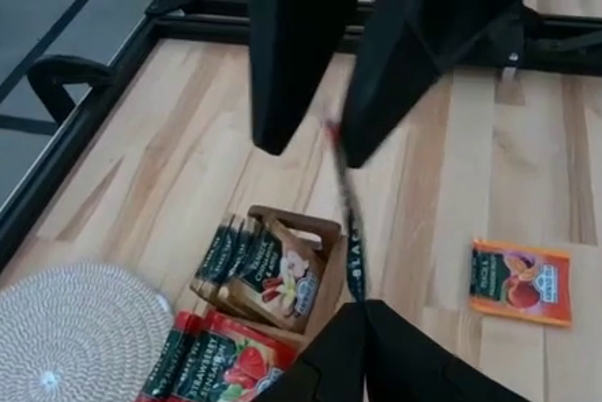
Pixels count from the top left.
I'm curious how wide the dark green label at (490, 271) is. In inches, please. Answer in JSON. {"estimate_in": 1.1}
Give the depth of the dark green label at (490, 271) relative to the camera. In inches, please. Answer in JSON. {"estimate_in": 13.7}
